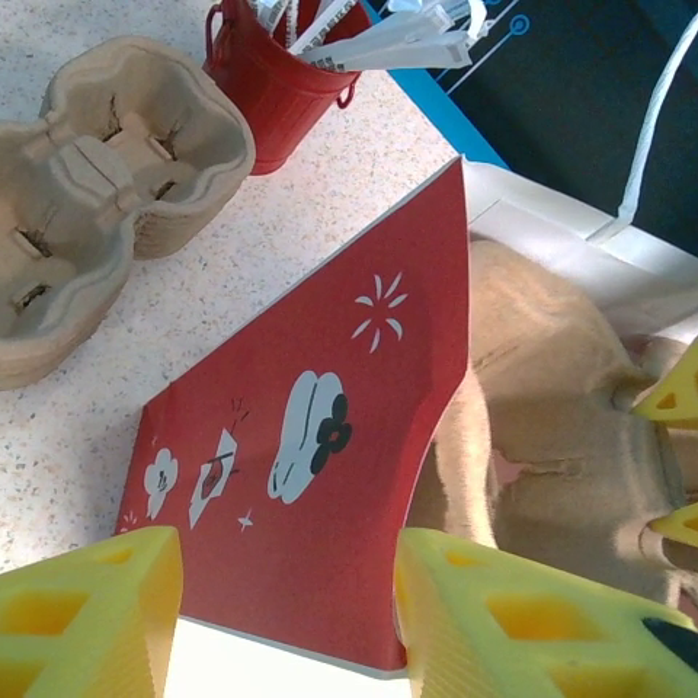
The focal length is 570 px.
lateral gap from the jaws to the red bucket at (279,87): Left: 0.7cm
the red bucket at (279,87) up/down from approach axis (gripper frame): Up: 5.8cm
jaw tips to the red bucket at (279,87) forward along the tool axis: 32.3cm
